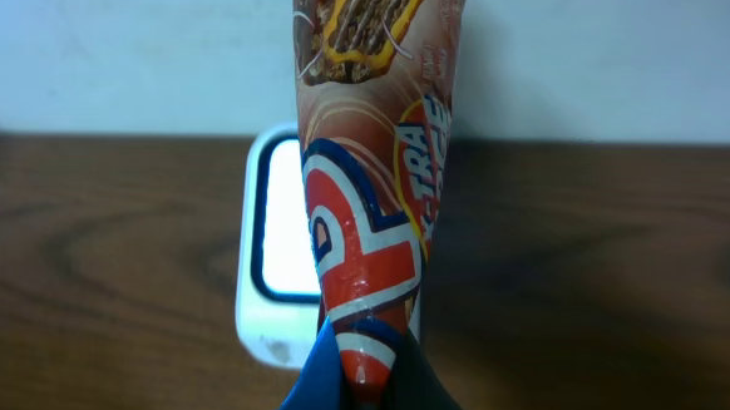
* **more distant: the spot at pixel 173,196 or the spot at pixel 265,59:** the spot at pixel 173,196
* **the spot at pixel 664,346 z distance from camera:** 23.1 cm
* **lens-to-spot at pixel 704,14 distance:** 20.6 cm
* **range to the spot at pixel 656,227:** 26.5 cm
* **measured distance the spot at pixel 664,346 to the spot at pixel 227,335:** 25.5 cm
